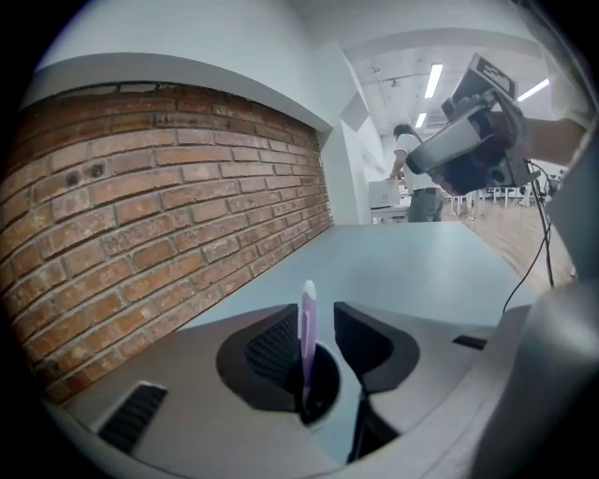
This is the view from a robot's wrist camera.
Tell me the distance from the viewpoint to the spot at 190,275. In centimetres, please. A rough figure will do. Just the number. 31
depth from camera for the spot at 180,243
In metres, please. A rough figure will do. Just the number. 0.29
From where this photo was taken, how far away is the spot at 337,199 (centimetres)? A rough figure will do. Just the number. 90
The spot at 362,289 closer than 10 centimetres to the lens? no
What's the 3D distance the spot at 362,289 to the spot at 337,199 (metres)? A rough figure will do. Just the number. 0.70
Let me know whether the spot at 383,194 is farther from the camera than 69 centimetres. yes
